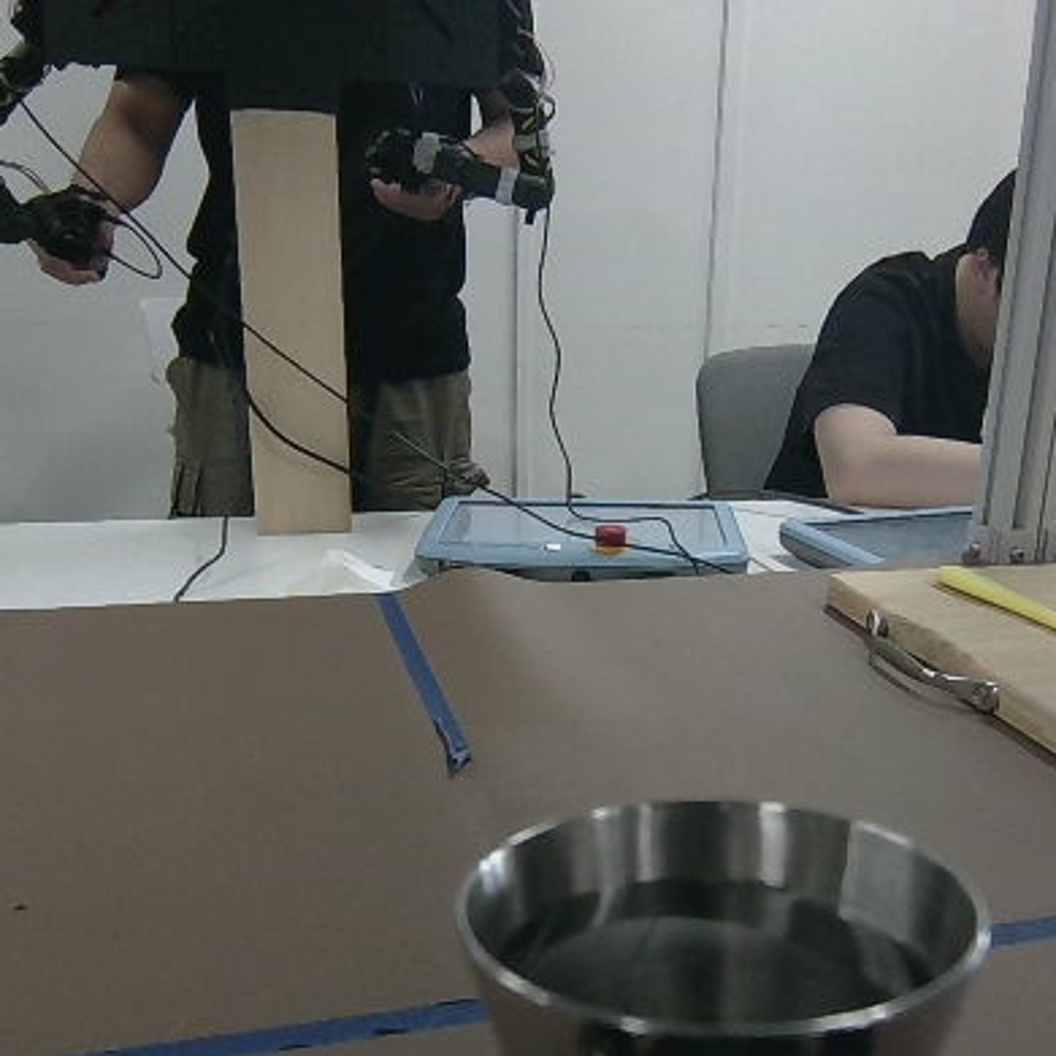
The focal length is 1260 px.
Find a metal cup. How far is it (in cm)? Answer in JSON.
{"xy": [740, 932], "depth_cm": 21.8}
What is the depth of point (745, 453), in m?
2.026
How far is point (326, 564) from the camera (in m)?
1.127
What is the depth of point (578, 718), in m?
0.529
